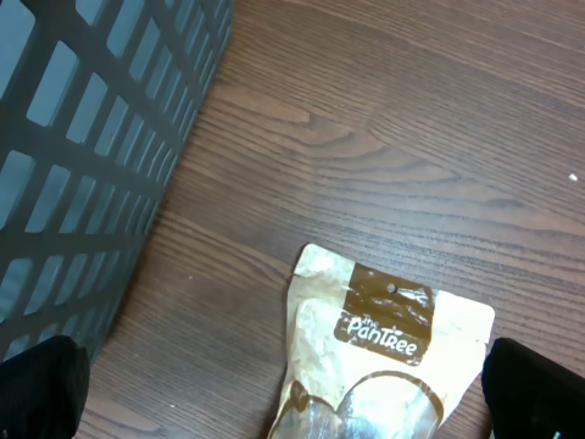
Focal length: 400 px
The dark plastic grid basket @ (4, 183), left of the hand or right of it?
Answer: Left.
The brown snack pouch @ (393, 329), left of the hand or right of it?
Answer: Right.
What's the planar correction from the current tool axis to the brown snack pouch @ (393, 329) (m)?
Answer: Right 0.093 meters, then down 0.134 meters.
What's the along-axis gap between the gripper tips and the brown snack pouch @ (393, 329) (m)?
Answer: ~0.162 meters.
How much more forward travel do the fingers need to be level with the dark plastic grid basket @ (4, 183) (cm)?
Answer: ~4.9 centimeters.
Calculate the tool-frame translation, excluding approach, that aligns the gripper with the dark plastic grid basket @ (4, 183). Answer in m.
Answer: Left 0.086 meters, then up 0.027 meters.
